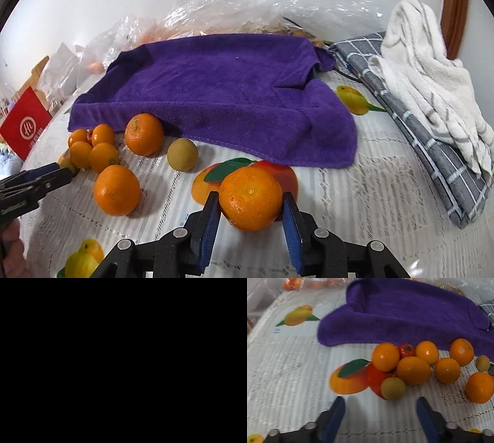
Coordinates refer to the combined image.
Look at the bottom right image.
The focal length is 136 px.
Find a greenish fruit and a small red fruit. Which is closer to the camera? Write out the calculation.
Greenish fruit: pixel (393, 388), depth ≈ 13.1 cm
Small red fruit: pixel (406, 349), depth ≈ 16.2 cm
Depths: 13.1 < 16.2
Closer to the camera: greenish fruit
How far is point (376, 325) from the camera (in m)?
0.168
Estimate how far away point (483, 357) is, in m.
0.178
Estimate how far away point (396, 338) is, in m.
0.179
